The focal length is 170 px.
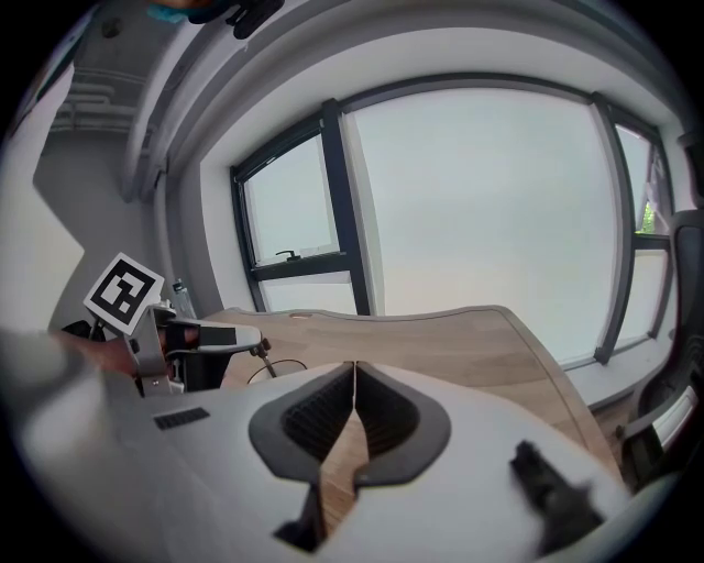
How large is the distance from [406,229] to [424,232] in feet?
0.29

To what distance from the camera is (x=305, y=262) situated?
1.01 m

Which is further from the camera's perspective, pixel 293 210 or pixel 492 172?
pixel 293 210

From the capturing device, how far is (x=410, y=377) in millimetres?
83

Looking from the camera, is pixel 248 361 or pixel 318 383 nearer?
pixel 318 383

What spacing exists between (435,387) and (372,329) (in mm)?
374

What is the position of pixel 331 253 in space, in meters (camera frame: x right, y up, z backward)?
(-0.128, 0.156, -0.917)

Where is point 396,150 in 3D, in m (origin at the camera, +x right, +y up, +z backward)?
(0.211, 0.659, -0.695)

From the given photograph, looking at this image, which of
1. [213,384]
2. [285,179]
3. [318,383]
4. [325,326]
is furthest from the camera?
[285,179]

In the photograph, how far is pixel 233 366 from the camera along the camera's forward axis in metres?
0.34

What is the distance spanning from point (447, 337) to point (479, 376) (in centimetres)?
12.7

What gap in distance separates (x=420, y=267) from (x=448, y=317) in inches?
17.20

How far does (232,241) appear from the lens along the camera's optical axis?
1089 millimetres

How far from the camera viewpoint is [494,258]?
65.7 centimetres

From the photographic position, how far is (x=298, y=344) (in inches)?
16.37

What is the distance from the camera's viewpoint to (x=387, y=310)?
3.074 ft

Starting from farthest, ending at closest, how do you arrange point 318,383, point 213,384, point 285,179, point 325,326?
point 285,179 > point 325,326 > point 213,384 > point 318,383

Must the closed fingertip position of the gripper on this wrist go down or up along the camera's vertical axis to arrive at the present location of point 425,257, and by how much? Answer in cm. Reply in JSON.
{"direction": "up", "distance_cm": 17.0}

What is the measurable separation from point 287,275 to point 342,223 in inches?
22.06

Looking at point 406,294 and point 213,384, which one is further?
point 406,294

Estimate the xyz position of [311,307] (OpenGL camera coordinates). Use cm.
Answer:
(-29.6, -18.2, -112.7)

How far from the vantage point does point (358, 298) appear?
86.7cm

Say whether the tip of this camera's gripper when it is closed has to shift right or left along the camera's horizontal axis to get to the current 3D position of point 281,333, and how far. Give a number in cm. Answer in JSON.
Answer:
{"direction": "left", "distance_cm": 22.7}

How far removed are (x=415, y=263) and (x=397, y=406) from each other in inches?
32.04

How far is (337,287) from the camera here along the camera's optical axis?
1.01 meters

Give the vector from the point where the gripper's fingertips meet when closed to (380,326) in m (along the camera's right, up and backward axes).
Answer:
(0.077, -0.070, -0.337)

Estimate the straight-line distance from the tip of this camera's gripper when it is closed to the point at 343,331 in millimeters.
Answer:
353
